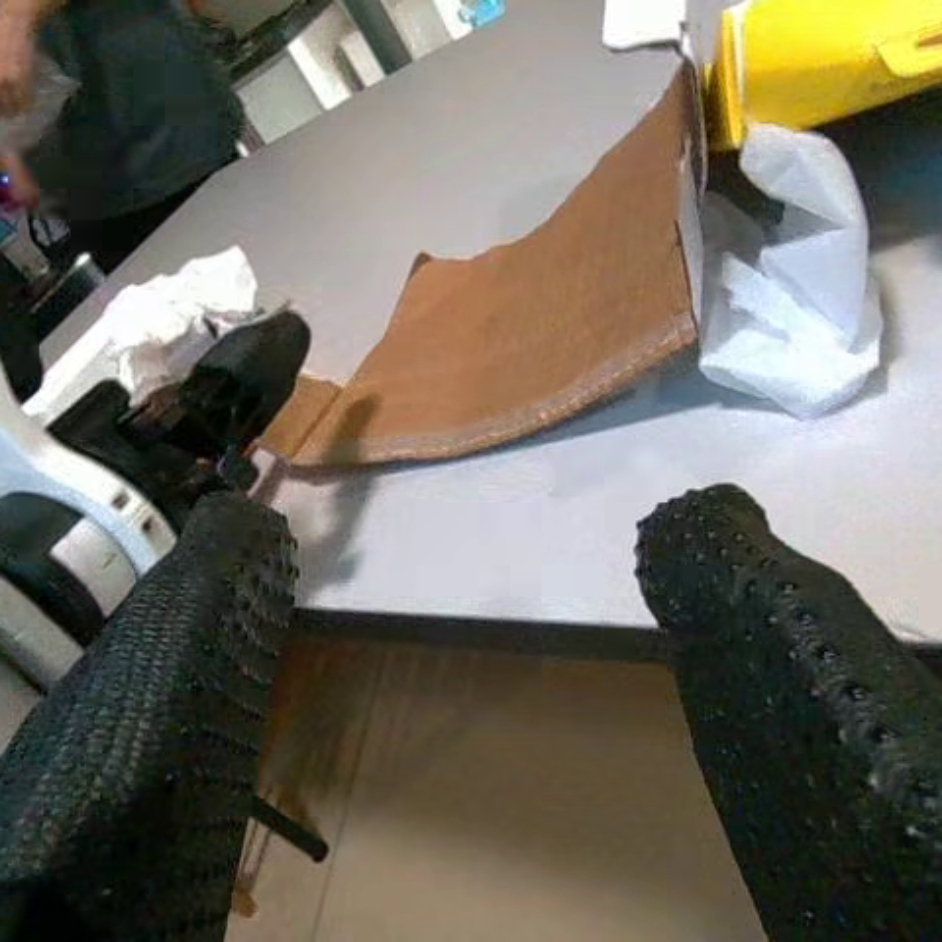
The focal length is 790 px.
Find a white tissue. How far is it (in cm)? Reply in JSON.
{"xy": [793, 318], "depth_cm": 19.7}
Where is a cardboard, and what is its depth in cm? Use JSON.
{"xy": [505, 342], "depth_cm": 28.4}
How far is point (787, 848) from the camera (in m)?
0.07
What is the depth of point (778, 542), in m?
0.08
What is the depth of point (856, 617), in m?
0.07
